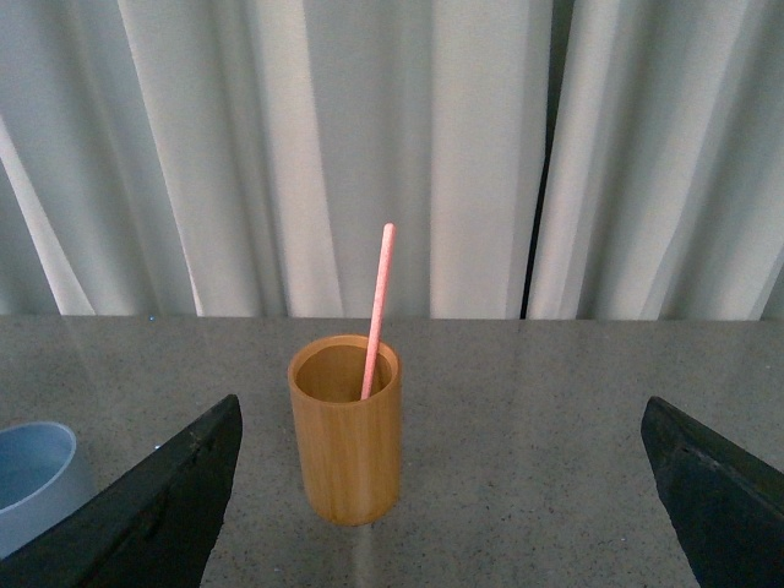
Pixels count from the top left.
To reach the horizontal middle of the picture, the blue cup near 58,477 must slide right.
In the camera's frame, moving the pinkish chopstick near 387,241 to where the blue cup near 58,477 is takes 202 millimeters to the left, 152 millimeters down and 66 millimeters back.
